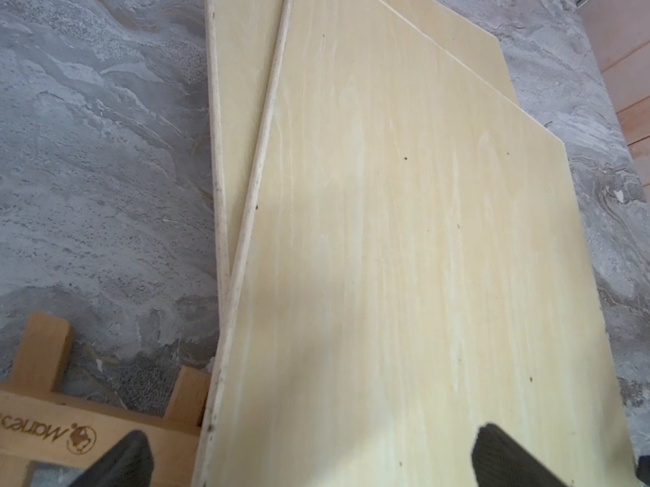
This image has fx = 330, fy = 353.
Point to any board. Return JSON. Answer: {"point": [412, 258]}
Give a pixel on the easel, and its distance along the optical axis in inches. Return JSON. Answer: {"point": [18, 427], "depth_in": 5.2}
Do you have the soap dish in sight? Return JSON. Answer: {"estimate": false}
